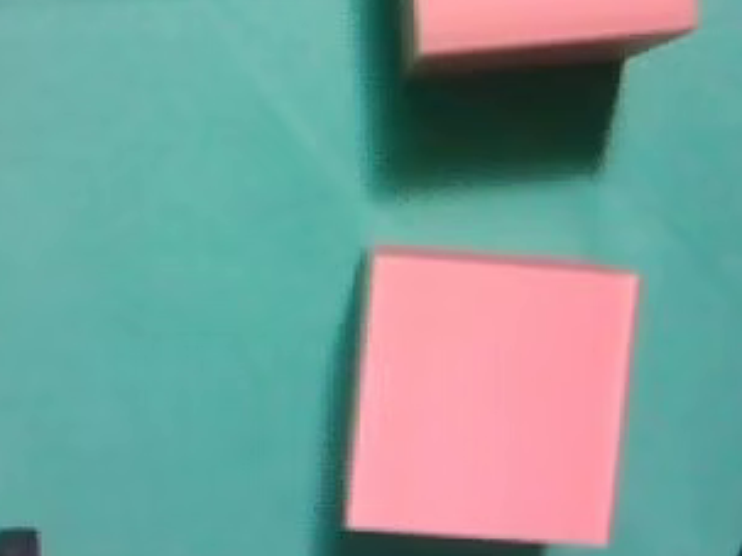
- How wide is the cubes @ (488, 395) where the fingers would close on it, in cm? Tell me briefly.
- About 3.1 cm.
- Give me the range from the camera to the cubes @ (488, 395). (Unit: cm) Tell me briefly.
- The depth is 13.7 cm.
